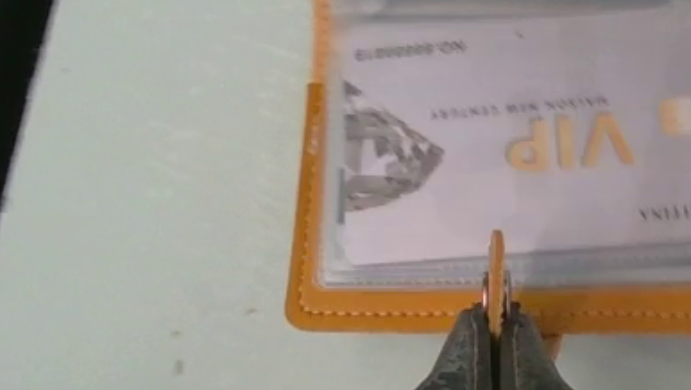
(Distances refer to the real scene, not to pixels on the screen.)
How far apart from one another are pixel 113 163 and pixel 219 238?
3.2 cm

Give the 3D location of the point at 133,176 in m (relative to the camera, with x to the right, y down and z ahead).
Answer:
(-0.051, -0.004, 0.209)

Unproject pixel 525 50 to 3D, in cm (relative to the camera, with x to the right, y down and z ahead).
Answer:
(4.0, -3.2, 16.8)

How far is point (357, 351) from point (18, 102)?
0.347 feet

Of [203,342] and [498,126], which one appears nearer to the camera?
[498,126]

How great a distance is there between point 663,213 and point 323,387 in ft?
0.326

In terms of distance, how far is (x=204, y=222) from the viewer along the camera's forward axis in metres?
0.206

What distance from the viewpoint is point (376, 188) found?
16.9 centimetres

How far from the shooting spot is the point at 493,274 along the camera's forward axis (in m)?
0.146

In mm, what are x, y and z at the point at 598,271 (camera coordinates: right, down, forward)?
(53, 16, 157)

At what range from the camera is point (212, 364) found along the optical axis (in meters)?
0.210

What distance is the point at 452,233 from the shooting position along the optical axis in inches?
6.38

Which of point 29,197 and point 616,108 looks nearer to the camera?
point 616,108

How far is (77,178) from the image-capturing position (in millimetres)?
212

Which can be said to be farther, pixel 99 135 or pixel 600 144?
pixel 99 135

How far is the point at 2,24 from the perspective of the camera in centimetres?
21.2

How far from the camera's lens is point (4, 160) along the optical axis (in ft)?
0.715

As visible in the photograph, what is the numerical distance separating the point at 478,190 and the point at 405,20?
0.142 ft

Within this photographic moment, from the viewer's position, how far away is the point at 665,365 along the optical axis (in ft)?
0.599

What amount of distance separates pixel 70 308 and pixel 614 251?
0.464ft

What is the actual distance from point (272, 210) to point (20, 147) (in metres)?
0.066
